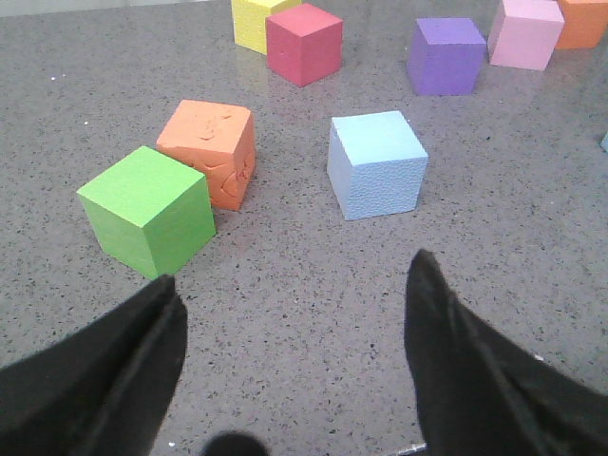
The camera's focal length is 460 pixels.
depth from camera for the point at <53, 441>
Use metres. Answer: 0.064
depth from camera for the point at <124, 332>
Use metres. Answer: 0.083
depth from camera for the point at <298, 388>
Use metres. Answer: 0.282
